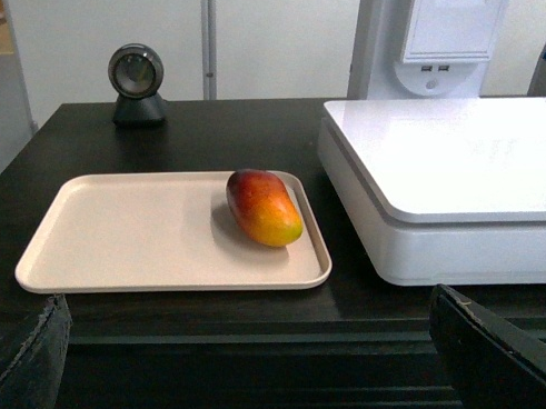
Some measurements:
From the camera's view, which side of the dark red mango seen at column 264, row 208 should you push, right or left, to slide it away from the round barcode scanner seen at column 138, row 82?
left
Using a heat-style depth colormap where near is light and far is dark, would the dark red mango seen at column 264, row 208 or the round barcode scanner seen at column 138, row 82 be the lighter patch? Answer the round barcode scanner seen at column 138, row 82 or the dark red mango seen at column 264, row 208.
the dark red mango
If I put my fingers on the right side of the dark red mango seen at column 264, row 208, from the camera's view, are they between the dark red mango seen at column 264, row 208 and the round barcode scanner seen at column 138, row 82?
no
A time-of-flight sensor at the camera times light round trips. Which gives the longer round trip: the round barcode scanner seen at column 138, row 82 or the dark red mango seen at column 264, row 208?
the round barcode scanner
